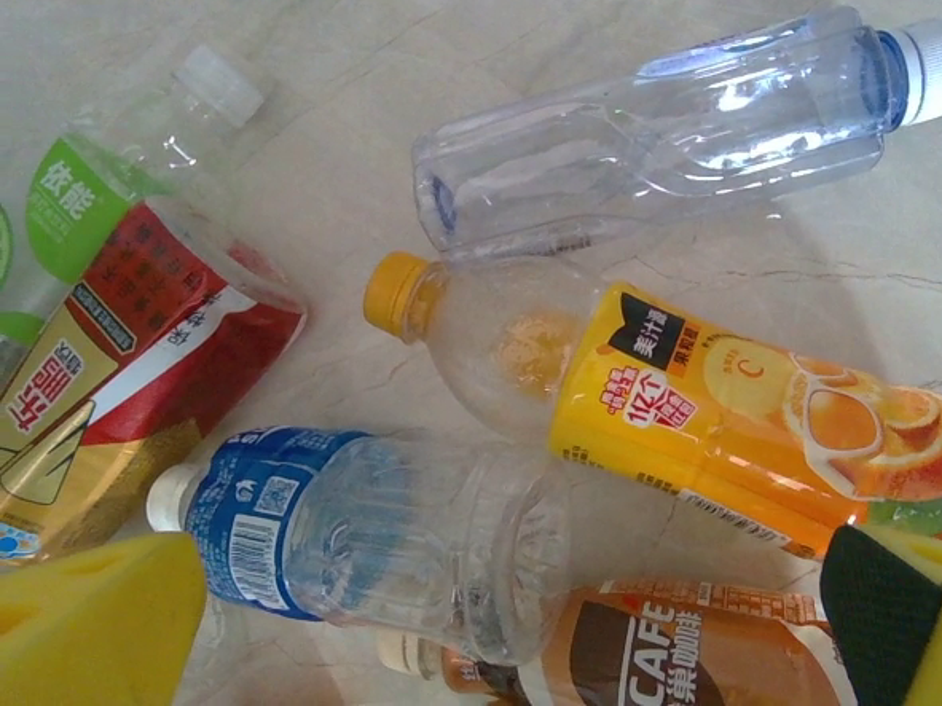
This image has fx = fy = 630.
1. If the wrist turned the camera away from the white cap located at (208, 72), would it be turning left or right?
right
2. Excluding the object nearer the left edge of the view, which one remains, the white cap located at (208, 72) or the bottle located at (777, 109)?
the bottle
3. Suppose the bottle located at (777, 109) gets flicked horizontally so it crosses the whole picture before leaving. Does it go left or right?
left
